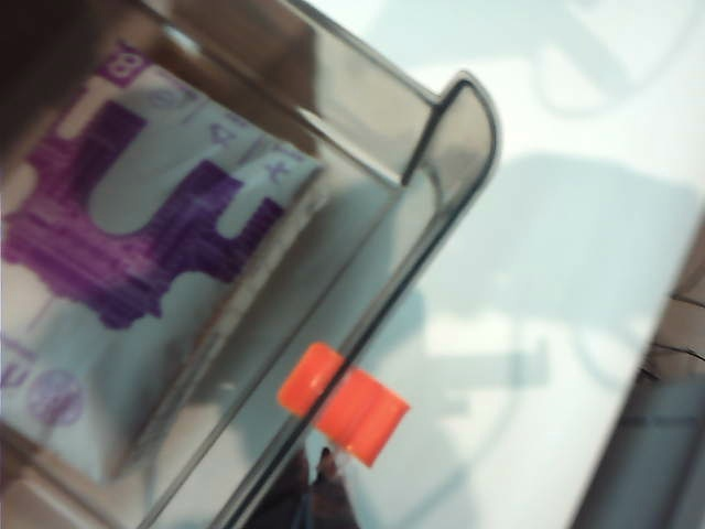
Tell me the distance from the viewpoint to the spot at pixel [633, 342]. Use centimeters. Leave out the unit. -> 23.5
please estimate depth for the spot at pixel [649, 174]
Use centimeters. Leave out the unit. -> 25.4
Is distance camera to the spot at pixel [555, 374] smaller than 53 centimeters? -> Yep.
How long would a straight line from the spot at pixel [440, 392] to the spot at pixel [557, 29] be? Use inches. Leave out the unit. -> 7.8
